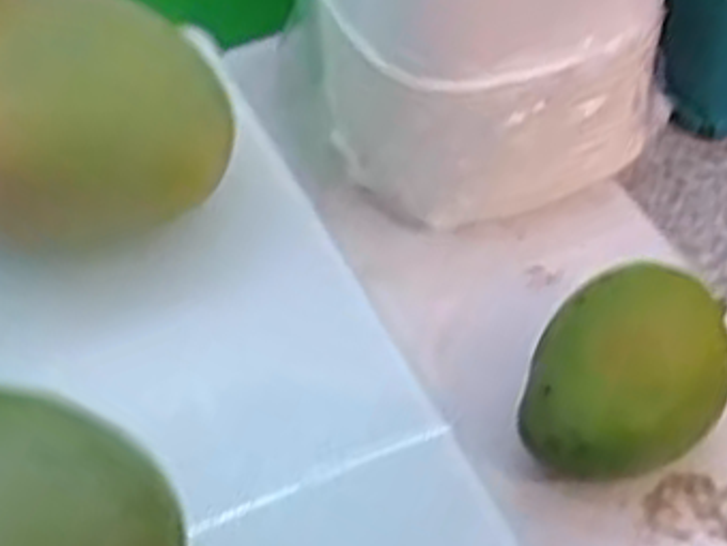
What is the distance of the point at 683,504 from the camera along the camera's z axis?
2.172 ft

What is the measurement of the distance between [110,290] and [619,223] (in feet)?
1.07

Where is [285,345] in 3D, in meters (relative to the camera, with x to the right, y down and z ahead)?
(-0.031, 0.029, 0.593)

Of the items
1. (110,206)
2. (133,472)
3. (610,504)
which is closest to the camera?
(133,472)

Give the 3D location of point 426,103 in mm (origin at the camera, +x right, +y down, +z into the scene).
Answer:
(31, -83, 707)

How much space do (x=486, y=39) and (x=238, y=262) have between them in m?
0.19

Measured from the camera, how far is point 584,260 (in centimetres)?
78.4

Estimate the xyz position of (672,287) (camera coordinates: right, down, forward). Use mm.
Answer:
(138, 7, 649)

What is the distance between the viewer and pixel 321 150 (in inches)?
30.29

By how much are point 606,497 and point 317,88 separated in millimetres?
263

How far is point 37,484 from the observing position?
43.7cm

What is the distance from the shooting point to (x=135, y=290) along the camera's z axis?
58.7 centimetres

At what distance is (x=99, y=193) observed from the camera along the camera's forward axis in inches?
22.63

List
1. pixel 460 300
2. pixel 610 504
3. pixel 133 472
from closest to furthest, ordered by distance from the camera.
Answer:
pixel 133 472 < pixel 610 504 < pixel 460 300

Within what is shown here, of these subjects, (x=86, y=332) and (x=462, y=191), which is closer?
(x=86, y=332)

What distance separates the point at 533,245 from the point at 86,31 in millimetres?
300

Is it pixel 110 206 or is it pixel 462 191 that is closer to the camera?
pixel 110 206

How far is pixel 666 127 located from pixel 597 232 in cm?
9.1

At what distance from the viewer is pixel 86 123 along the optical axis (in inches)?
22.17

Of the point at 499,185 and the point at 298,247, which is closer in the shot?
the point at 298,247

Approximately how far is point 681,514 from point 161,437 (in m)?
0.24

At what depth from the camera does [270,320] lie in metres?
0.59

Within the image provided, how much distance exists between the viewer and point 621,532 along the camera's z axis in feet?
2.15
